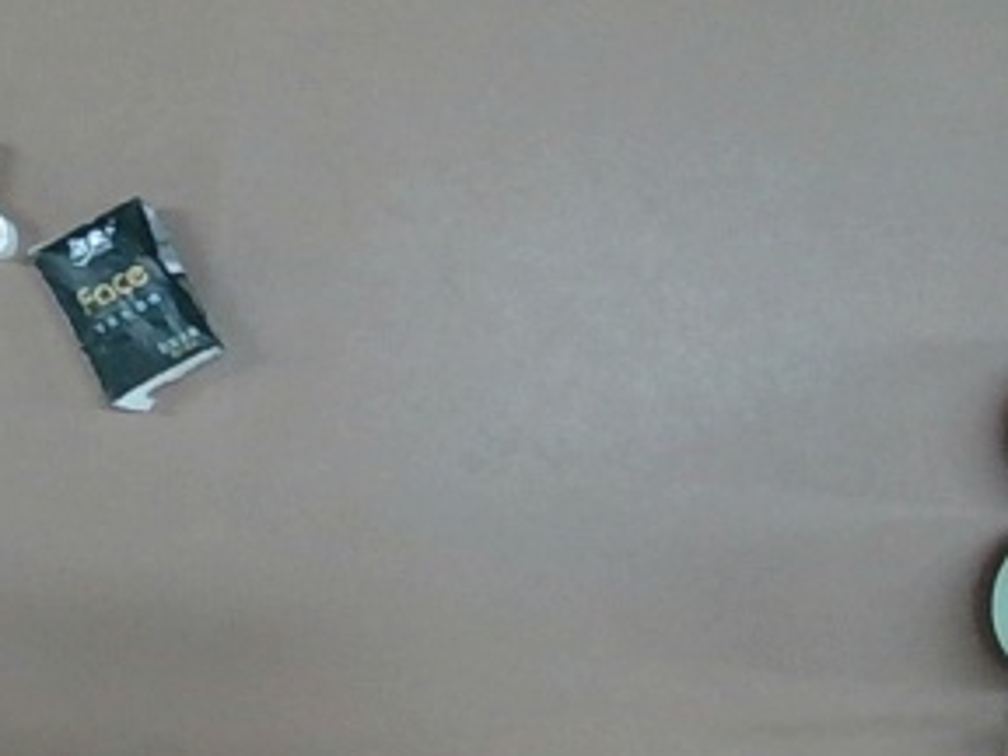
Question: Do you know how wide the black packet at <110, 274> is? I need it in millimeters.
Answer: Roughly 52 millimeters.

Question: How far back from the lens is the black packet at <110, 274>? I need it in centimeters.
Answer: Its depth is about 57.3 centimeters.

